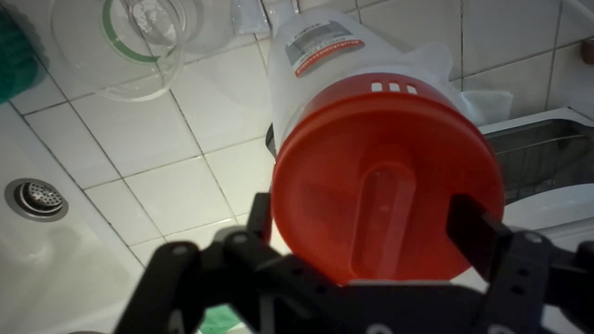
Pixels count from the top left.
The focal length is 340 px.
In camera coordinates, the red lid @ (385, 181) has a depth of 0.145 m.
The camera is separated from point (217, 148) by 0.434 m.
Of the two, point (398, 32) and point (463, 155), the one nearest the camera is point (463, 155).
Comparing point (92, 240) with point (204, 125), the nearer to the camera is point (204, 125).
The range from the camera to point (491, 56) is 0.403 m.
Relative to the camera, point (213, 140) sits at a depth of 0.427 m.
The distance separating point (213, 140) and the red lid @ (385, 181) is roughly 0.318 m.
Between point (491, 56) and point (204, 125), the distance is 0.352 m.
